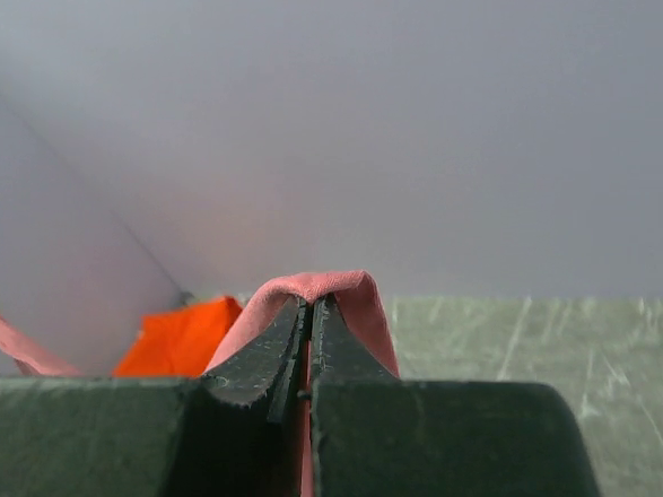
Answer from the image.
Prompt: Report the depth value at the spot at column 96, row 128. Roughly is fine.
Response: 776 mm, roughly.

Prompt: Estimate how far from the lens the spot at column 157, row 92 is. Roughly is fine.
Response: That's 673 mm.

Prompt: What is the distance between the camera and the spot at column 614, row 357? Roughly is fine.
Response: The spot at column 614, row 357 sits about 651 mm away.

Prompt: what is the distance from camera to the spot at column 122, row 233 minus the distance to the spot at column 462, row 209
Roughly is fine.
Response: I'd say 332 mm.

Prompt: What's the range from the camera to the spot at column 254, row 227? Roughly is fine.
Response: About 857 mm.

Prompt: What depth would a depth sensor at the camera report for the spot at column 149, row 253? Roughly is fine.
Response: It's about 1061 mm away.

Prompt: How far is it from the spot at column 254, row 227 over to the spot at column 96, row 128? Roughly is fine.
Response: Just about 329 mm.

